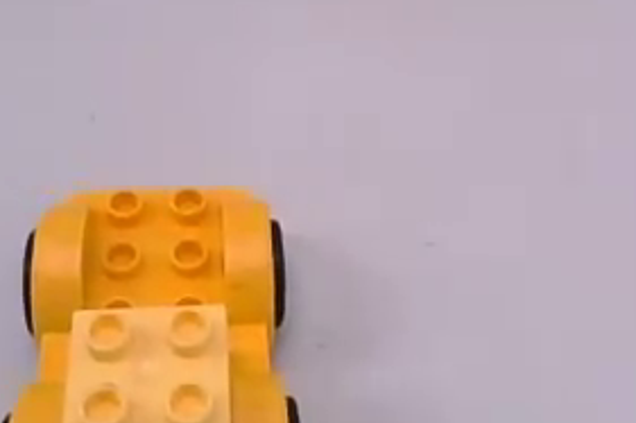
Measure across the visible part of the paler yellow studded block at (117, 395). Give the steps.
True size ≈ 5.3 cm
Opposite edges: (18, 402), (282, 385)
Size in the image = √((282 − 18)² + (402 − 385)²) = 265 px
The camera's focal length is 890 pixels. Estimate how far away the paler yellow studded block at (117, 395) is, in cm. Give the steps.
Distance from the camera = focal length × true size ÷ size in the image = 890 × 5.3 ÷ 265 = 17.8 cm
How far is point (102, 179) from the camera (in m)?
0.26
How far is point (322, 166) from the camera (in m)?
0.27
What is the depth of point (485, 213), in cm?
25.5
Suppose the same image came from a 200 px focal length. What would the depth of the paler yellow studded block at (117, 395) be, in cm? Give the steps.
Distance from the camera = focal length × true size ÷ size in the image = 200 × 5.3 ÷ 265 = 4.0 cm
